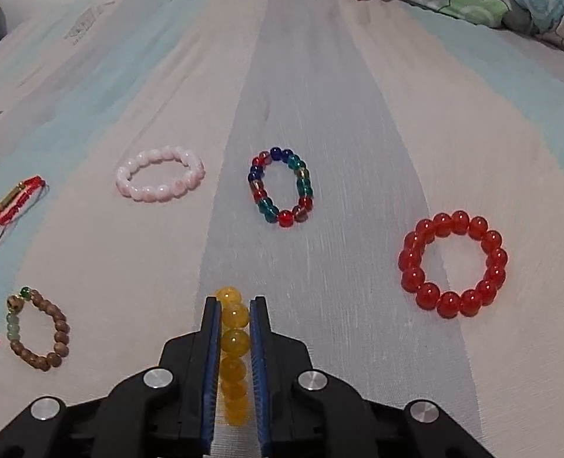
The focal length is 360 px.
The estimated depth of pixel <319, 51> from the camera is 44.7 cm.
Of the pair pixel <79, 266> and pixel <53, 404>, the one farther out is pixel <79, 266>.
The z-distance from the camera to pixel <20, 85> is 58.3 cm.
